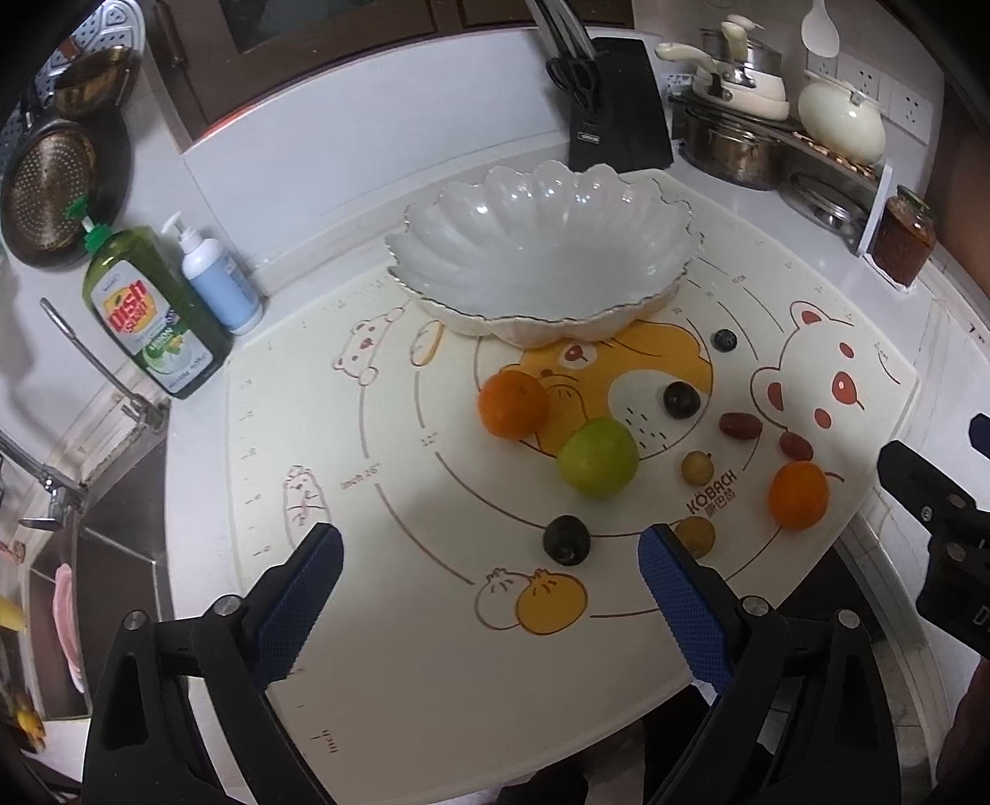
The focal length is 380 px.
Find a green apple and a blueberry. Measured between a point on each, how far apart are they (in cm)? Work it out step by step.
Green apple: pixel (599, 457), depth ≈ 20.4 cm
Blueberry: pixel (565, 537), depth ≈ 20.2 cm
Gap across the image ≈ 4.9 cm
Depth gap = 20.4 − 20.2 = 0.2 cm
Total distance = √(gap across the image² + depth gap²) = √(4.9² + 0.2²) = 4.9 cm
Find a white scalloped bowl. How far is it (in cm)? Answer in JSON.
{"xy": [538, 258], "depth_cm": 36.1}
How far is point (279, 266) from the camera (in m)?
0.424
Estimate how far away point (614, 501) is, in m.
0.229
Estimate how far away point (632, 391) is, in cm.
26.9
